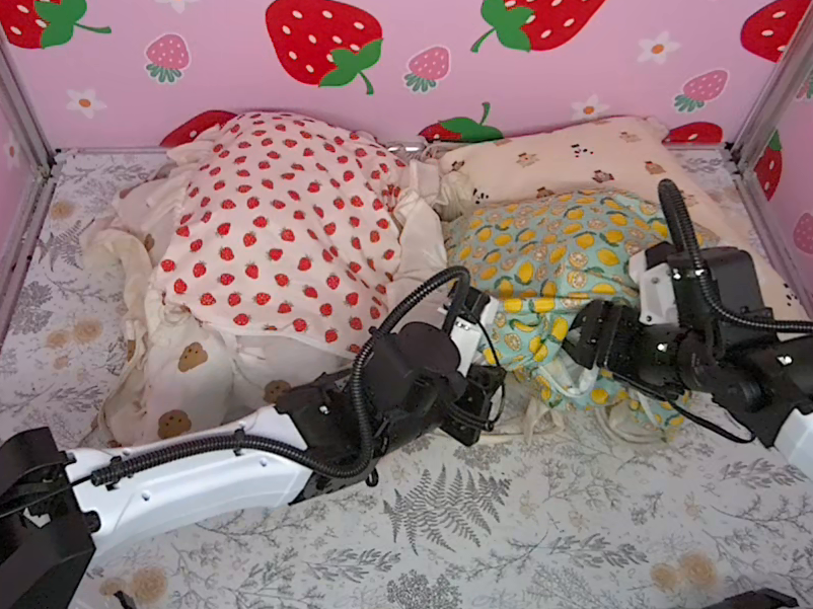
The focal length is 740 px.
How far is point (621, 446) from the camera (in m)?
0.918
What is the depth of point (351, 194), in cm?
98.8
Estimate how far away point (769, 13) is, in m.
1.087
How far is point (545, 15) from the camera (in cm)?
109.4
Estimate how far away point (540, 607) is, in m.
0.809
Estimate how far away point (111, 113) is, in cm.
122.9
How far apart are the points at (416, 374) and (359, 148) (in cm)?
54.0
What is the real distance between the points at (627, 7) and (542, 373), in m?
0.596
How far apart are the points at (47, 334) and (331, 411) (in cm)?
58.3
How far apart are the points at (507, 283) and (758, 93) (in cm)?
64.7
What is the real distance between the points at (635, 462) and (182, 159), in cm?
74.7
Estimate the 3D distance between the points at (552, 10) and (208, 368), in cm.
70.2
